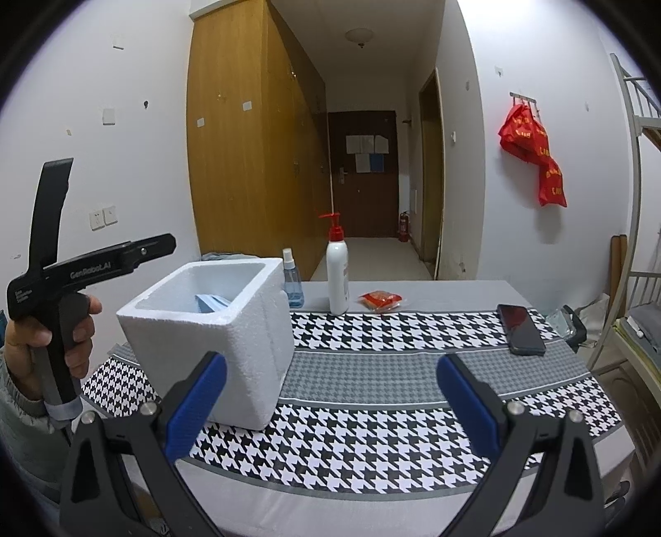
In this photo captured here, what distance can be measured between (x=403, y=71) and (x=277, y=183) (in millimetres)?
2804

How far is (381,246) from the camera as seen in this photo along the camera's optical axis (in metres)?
3.559

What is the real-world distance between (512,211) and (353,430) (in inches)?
57.82

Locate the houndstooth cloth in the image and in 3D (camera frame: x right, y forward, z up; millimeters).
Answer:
(372,438), at (48, 251, -182)

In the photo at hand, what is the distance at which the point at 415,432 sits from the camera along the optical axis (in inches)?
9.88

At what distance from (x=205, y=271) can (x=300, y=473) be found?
31.1 cm

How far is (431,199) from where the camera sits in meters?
2.568

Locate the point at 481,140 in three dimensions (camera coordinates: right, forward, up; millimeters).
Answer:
(845, 1068, 790)

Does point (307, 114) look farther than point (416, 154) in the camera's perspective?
No

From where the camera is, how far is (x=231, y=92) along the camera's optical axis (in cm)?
118.8

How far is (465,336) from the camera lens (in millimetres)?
407

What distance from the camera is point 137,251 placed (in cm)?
13.9

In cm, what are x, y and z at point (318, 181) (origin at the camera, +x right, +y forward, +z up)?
(-14.9, 288.4, 120.1)

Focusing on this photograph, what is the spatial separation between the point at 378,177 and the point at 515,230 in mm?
2776

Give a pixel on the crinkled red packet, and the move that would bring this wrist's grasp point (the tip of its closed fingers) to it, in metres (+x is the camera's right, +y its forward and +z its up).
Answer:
[382, 300], offset (0.106, 0.383, -0.002)

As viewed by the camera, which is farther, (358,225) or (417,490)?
(358,225)

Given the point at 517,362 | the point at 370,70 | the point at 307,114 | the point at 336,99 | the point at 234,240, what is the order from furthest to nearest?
the point at 336,99 → the point at 370,70 → the point at 307,114 → the point at 234,240 → the point at 517,362

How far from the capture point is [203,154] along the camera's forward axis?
54.35 inches

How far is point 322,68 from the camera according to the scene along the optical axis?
2.504 meters
